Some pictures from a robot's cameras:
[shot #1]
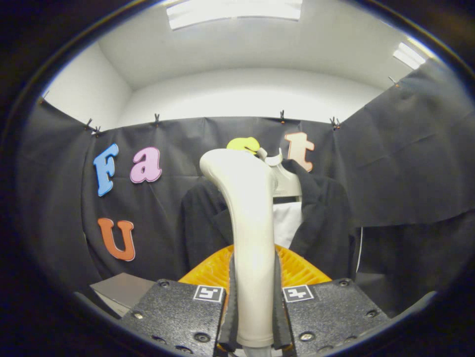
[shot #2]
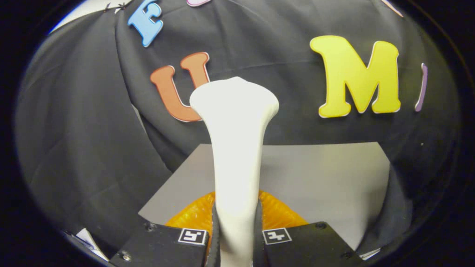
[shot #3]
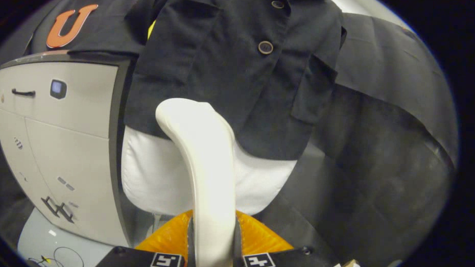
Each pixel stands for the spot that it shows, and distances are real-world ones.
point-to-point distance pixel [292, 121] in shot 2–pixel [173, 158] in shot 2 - 62.1cm.
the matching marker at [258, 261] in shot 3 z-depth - 5.6cm.
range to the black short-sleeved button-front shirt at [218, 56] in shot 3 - 20.8cm.
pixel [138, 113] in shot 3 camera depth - 19.4cm.
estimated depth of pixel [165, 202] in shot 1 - 74.2cm.
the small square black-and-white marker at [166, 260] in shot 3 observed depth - 5.0cm.
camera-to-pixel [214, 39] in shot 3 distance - 19.7cm.
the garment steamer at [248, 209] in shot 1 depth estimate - 11.7cm.
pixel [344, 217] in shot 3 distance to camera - 54.5cm.
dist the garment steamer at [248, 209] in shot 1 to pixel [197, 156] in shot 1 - 74.1cm.
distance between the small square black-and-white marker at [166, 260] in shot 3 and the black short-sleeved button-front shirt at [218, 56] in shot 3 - 25.2cm.
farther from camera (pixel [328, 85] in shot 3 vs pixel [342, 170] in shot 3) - Pixel [342, 170] in shot 3.
